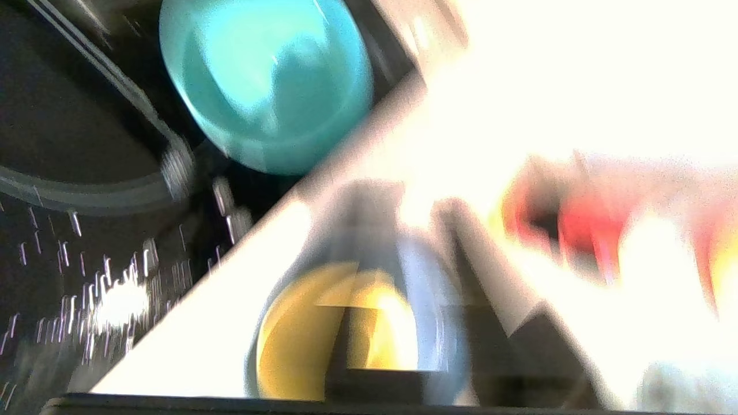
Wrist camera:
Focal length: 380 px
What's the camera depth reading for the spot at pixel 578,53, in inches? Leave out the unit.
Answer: 12.3
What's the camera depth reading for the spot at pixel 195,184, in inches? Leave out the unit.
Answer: 10.7
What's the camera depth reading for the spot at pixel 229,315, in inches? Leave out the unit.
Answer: 11.7
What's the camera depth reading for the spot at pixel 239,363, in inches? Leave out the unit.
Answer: 12.0
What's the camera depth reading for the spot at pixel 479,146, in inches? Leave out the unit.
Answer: 14.2
